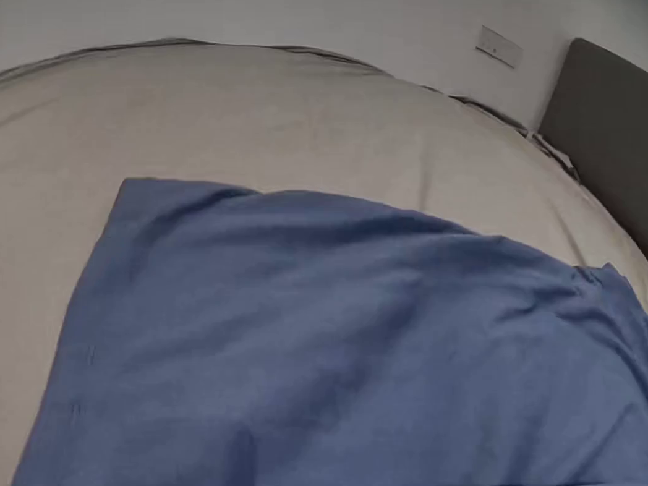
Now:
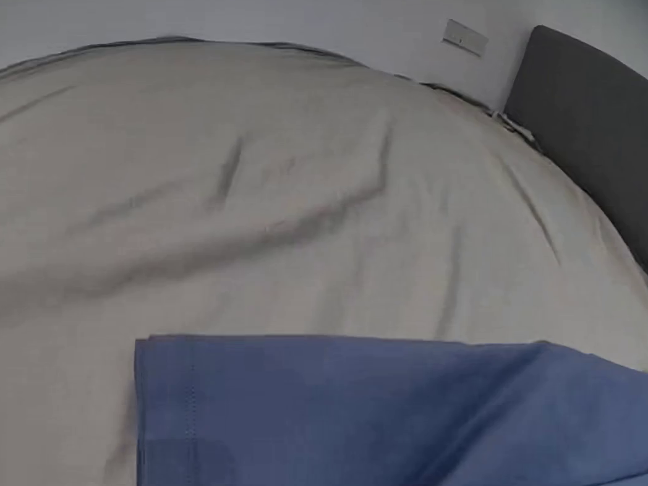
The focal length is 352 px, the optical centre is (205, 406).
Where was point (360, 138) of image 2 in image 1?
[385, 184]
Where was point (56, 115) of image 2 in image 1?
out of view
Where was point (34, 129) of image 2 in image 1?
out of view
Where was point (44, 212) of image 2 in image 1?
out of view
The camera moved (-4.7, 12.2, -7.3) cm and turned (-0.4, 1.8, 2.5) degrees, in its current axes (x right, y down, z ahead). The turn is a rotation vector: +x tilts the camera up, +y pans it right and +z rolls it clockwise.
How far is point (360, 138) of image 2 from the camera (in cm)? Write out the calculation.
Same point in image 1: (385, 184)
Lens distortion: too large to triangulate
Depth: about 31.2 cm
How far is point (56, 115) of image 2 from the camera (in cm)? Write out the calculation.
Same point in image 1: out of view, so can't triangulate
Depth: about 33.7 cm
